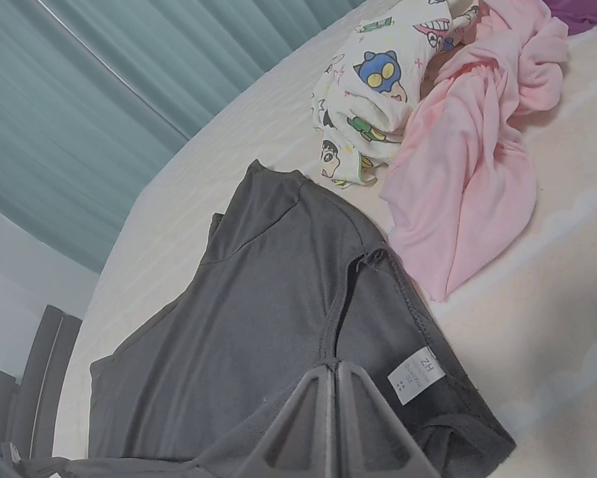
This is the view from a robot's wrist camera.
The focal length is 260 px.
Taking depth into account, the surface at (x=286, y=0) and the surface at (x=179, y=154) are 37.3 inches apart.
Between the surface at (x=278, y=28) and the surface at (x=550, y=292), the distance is 61.7 inches.
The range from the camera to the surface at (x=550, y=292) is 4.1 inches.
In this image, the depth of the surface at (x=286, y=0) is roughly 41.6 inches.
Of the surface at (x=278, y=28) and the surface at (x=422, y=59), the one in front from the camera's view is the surface at (x=422, y=59).
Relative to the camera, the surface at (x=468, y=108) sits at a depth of 5.3 inches.
